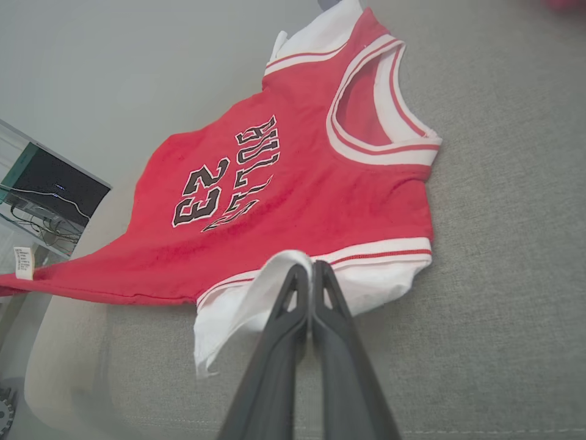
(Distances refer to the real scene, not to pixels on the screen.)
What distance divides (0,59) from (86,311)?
81.1 centimetres

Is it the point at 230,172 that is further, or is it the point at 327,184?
the point at 230,172

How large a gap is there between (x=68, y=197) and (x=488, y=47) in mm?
1793

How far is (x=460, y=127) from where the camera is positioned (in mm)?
205

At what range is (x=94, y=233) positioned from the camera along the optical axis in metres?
0.621

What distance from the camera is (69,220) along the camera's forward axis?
1524 millimetres

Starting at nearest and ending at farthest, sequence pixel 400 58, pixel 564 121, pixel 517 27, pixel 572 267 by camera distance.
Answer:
1. pixel 572 267
2. pixel 564 121
3. pixel 517 27
4. pixel 400 58

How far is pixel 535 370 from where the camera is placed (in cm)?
12.5

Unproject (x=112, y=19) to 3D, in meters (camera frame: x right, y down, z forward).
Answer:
(-0.411, -0.455, 0.720)

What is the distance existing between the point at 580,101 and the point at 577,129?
0.80 inches

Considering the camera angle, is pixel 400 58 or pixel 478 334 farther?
pixel 400 58

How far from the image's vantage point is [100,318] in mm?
398

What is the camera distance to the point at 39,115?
943mm

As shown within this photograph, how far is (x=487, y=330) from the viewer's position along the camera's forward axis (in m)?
0.143

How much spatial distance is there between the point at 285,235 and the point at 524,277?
157mm

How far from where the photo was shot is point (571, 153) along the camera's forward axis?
15.8 cm

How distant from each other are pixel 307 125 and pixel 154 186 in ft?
0.917

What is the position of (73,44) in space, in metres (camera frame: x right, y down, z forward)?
(-0.537, -0.429, 0.769)

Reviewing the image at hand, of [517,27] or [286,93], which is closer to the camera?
[517,27]

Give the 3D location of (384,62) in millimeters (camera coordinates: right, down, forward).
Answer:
(87, -149, 292)

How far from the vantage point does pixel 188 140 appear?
1.510ft

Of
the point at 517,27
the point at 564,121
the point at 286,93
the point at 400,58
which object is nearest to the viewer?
the point at 564,121

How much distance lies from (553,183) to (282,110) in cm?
26.4
